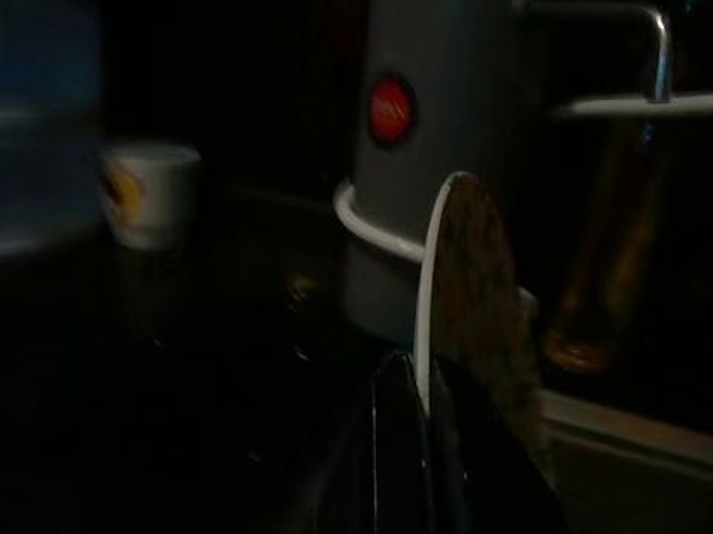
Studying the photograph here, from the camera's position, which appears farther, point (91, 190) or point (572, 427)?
point (91, 190)

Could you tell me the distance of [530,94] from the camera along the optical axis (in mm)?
365

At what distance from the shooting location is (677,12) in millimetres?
353

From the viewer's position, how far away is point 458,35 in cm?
34.3

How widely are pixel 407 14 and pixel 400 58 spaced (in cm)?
2.5

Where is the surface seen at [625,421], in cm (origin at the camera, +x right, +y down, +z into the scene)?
(17.7, 10.2, 39.0)

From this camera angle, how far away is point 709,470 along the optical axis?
1.203ft

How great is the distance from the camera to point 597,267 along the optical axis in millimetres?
389

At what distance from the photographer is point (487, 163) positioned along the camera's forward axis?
1.216 feet

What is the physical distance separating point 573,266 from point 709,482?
0.157m

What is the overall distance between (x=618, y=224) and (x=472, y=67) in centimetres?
13.2

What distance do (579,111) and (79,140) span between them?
0.380 m

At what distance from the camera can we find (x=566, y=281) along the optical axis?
0.407 meters

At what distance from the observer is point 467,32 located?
1.119 ft

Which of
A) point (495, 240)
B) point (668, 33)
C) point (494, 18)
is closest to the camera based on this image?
point (495, 240)

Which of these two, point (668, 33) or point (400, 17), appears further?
point (400, 17)

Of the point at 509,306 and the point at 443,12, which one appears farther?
the point at 443,12

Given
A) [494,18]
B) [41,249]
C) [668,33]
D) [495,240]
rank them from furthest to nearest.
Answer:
[41,249]
[494,18]
[668,33]
[495,240]

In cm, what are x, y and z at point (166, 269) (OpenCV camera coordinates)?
(-16.0, 0.2, 50.7)

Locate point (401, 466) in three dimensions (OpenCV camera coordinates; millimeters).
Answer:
(6, 26, 77)

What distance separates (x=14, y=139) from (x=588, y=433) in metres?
0.449

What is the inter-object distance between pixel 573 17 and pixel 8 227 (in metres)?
0.419

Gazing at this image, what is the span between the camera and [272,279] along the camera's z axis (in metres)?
0.520
